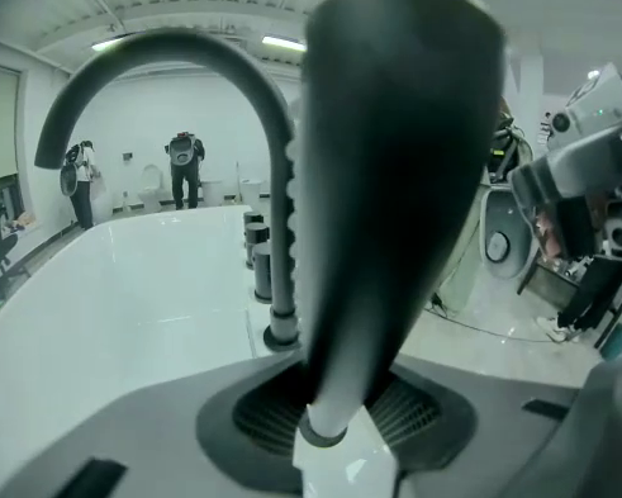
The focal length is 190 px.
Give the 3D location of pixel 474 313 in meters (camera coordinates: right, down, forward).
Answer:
(1.143, 0.457, 1.016)

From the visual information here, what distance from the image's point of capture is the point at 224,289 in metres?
0.807

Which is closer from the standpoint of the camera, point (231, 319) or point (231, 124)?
point (231, 319)

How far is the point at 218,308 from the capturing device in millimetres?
798

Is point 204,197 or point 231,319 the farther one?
point 204,197

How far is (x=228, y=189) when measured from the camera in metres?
3.416

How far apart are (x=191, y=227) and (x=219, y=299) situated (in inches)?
12.97

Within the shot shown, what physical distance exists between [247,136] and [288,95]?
102.8 cm

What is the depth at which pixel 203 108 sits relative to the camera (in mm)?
2674

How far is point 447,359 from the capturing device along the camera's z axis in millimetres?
741

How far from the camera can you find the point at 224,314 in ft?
2.580

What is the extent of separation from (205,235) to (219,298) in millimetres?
281

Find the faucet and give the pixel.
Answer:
(188, 48)

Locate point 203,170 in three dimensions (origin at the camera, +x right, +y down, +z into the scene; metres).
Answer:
(-1.937, -1.395, 3.127)

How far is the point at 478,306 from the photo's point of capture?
107.9cm

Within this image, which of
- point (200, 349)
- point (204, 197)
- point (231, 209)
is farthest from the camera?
point (204, 197)

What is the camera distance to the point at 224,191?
134.38 inches

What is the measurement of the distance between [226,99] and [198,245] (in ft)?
11.028
